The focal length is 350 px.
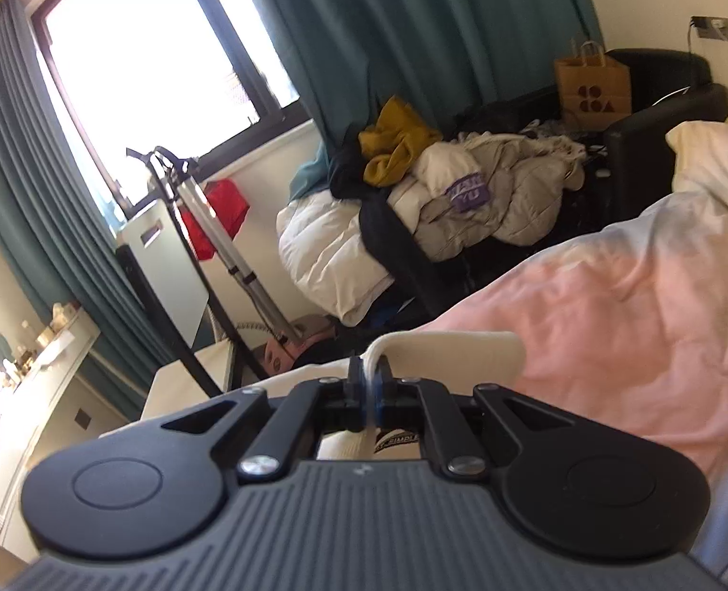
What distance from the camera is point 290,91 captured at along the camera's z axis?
128.9 cm

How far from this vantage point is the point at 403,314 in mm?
900

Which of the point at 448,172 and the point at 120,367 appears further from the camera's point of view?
the point at 120,367

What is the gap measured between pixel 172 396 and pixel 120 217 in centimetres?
85.6

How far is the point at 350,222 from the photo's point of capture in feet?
3.136

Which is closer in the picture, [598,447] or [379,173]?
[598,447]

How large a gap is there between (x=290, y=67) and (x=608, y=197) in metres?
1.067

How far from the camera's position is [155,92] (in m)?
1.189

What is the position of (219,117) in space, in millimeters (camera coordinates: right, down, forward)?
(-630, -766, 1308)

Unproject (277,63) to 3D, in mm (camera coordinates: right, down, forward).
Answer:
(-365, -963, 1216)

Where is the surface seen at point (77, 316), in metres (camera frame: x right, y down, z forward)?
(-1.352, 0.116, 1.271)

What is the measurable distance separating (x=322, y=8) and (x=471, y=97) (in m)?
0.658

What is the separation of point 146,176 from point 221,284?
25.57 inches

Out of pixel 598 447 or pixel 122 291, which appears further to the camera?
pixel 122 291

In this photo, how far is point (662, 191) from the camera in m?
0.657

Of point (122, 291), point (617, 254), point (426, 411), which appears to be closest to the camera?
point (426, 411)

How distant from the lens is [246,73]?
3.960ft

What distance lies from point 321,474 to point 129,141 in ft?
5.834

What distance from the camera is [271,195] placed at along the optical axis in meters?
1.353

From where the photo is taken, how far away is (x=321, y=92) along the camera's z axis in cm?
104.8

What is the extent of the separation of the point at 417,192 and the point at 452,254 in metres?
0.183

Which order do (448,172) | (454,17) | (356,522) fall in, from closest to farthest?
(356,522), (448,172), (454,17)

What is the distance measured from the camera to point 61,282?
131.5cm
